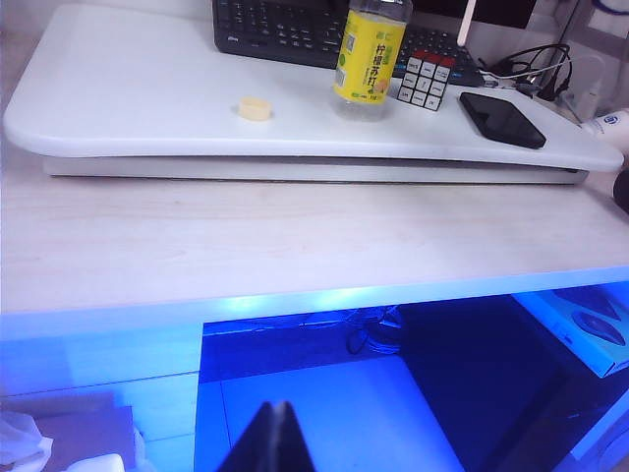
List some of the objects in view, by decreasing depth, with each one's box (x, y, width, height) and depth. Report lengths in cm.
black cable: [487, 43, 86, 58]; 90.8 cm
cardboard box: [513, 282, 116, 96]; 84.9 cm
black keyboard: [212, 0, 273, 87]; 67.6 cm
black smartphone: [459, 92, 86, 56]; 60.2 cm
rubik's cube: [397, 51, 58, 60]; 60.1 cm
cardboard box: [35, 406, 101, 66]; 55.4 cm
yellow plastic bottle: [333, 0, 80, 121]; 47.1 cm
beige tape roll: [238, 96, 33, 25]; 46.4 cm

